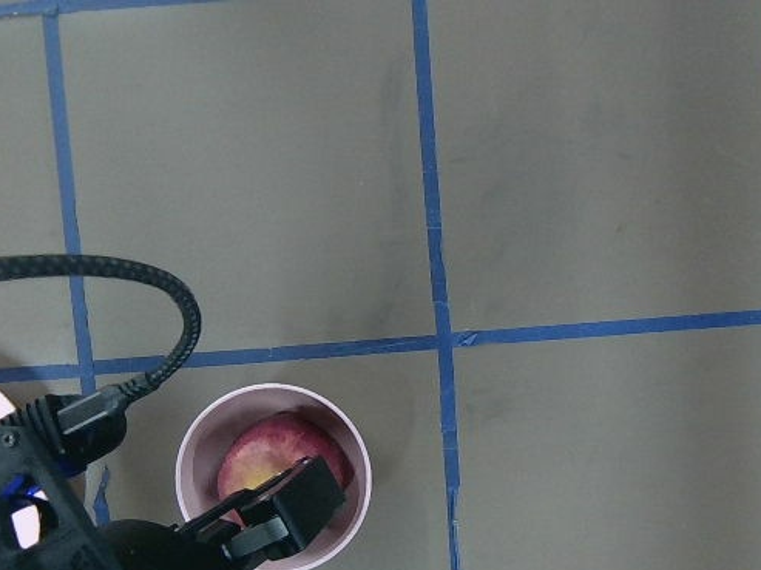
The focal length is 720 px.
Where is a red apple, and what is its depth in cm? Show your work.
Position in the image: (283, 439)
Opposite edges: (224, 458), (338, 448)
Size in pixels = √((338 − 224)² + (458 − 448)²) = 114 px
True size ≈ 7.1 cm
Depth = focal length × true size ÷ size in pixels = 720 × 7.1 ÷ 114 = 44.8 cm
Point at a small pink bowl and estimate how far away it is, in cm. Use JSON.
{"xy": [218, 425], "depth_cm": 46.1}
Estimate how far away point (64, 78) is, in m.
0.47
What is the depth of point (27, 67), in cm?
46.6
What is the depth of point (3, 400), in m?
0.46
